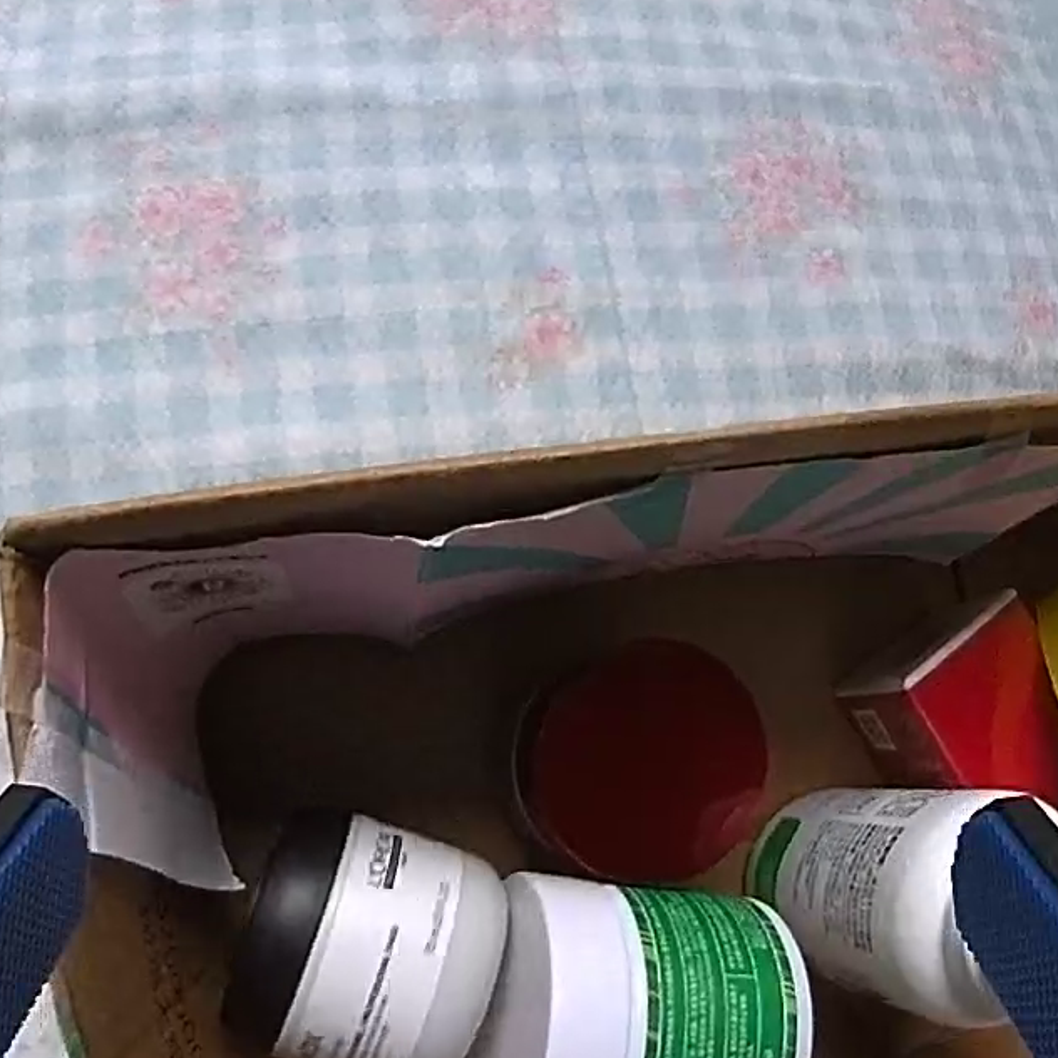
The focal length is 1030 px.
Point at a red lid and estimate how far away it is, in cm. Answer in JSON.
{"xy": [650, 764], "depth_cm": 20.6}
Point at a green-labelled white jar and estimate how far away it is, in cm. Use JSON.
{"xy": [662, 1033], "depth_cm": 16.9}
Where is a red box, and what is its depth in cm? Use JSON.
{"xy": [958, 703], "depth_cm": 22.4}
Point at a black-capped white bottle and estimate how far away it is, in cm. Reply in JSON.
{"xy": [364, 946], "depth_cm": 17.4}
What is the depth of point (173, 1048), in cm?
15.6
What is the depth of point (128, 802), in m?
0.159
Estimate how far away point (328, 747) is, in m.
0.227
